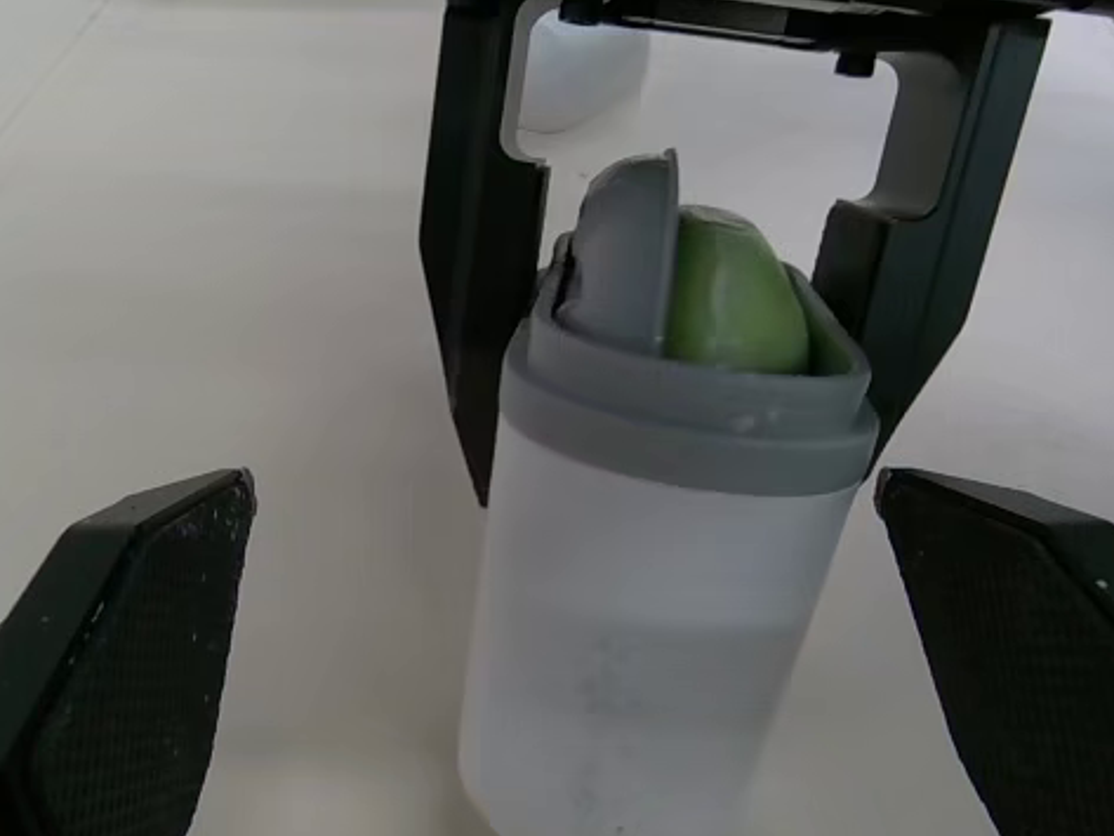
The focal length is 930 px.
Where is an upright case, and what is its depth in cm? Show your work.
Position in the image: (660, 594)
Endpoints: (494, 465), (820, 588)
Size in pixels = √((820 − 494)² + (588 − 465)²) = 348 px
Actual size ≈ 4.1 cm
Distance = focal length × actual size ÷ size in pixels = 930 × 4.1 ÷ 348 = 11.0 cm
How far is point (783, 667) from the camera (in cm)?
11.3
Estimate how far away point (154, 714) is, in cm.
7.3
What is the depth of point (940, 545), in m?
0.089
